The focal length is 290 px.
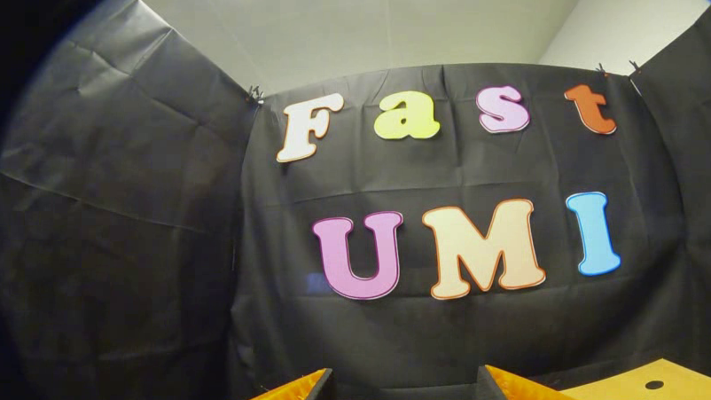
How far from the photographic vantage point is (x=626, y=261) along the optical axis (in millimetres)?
516

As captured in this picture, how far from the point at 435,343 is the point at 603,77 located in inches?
53.47

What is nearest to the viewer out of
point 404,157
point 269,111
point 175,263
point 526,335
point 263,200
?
point 526,335

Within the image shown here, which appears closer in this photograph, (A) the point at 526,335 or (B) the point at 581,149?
(A) the point at 526,335

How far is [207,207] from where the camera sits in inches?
34.64

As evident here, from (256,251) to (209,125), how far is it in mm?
566

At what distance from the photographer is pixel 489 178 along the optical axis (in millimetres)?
776

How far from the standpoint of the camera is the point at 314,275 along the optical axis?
0.880 m

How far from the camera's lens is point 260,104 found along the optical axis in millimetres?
1267

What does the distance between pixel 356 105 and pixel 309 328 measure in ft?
3.053

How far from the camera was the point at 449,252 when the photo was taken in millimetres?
738

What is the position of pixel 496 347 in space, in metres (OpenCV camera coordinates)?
(0.377, 0.456, 0.598)

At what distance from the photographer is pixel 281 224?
1.000 metres

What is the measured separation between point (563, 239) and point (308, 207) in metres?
0.830

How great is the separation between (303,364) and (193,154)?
88.2 cm

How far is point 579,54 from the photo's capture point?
4.026 feet

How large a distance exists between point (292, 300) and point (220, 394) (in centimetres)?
47.5

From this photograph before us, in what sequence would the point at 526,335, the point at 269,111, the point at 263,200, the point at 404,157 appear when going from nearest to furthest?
the point at 526,335 < the point at 404,157 < the point at 263,200 < the point at 269,111

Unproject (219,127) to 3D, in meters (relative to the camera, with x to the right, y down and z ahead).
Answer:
(-0.542, -0.334, 0.983)

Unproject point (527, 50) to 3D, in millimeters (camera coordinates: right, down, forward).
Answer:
(1379, -1570, 1791)

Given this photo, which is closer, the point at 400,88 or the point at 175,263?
the point at 175,263

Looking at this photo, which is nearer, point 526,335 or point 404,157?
point 526,335

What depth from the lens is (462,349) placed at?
2.077 ft
